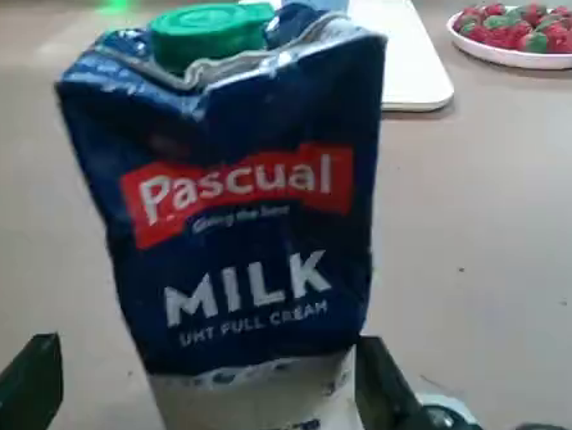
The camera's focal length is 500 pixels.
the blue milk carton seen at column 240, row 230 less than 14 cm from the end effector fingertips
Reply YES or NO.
YES
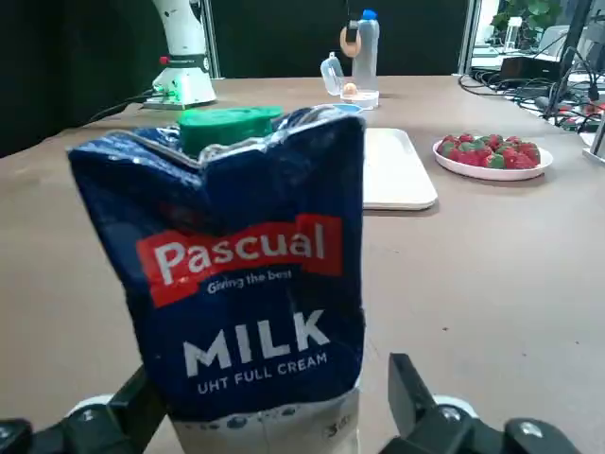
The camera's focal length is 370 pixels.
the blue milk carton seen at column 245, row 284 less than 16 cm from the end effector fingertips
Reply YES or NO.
YES
